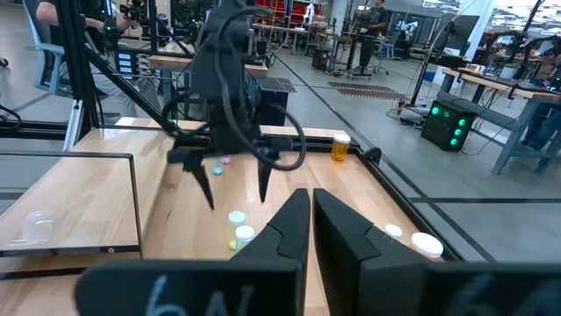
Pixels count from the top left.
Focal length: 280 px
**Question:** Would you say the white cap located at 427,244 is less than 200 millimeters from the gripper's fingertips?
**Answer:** No.

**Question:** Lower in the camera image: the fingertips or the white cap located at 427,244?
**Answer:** The white cap located at 427,244.

